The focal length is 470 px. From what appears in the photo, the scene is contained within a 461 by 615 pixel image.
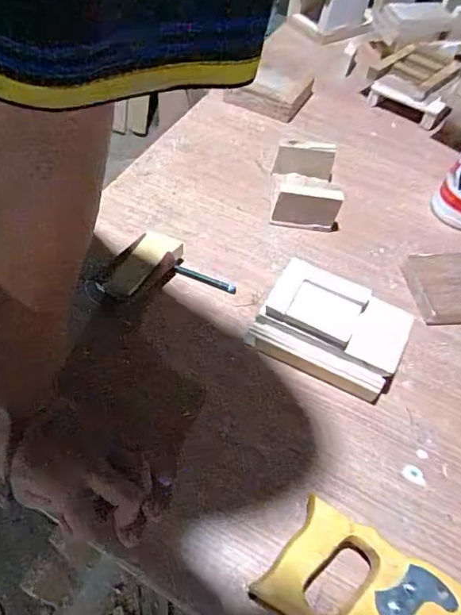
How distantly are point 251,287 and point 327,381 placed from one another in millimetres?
141

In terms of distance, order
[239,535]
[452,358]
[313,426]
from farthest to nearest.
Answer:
[452,358], [313,426], [239,535]

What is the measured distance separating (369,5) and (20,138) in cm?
89.8

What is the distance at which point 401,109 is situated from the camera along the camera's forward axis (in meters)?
0.80

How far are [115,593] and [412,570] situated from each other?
31.62 inches

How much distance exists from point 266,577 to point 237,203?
1.487 feet

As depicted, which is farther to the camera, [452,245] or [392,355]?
[452,245]

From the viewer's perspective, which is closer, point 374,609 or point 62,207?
point 62,207

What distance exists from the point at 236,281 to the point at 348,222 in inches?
7.80

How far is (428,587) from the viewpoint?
36.6 cm

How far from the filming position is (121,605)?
3.053 feet

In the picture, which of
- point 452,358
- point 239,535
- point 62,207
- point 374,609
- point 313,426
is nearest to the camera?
point 62,207

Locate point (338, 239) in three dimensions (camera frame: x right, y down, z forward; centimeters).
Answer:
(13.4, -8.5, 64.6)

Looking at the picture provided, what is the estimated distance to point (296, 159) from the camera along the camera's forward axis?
0.65 meters

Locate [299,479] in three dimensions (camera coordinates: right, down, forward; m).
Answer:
(0.059, 0.158, 0.426)

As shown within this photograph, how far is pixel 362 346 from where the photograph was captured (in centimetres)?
47.4

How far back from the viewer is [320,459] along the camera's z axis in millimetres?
440

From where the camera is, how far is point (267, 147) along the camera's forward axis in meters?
0.73

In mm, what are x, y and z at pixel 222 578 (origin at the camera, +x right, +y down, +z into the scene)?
(-8, 219, 364)

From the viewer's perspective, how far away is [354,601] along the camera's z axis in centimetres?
35.6

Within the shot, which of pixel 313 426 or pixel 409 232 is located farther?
pixel 409 232

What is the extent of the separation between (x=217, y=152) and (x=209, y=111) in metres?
0.09

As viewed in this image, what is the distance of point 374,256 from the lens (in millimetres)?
629
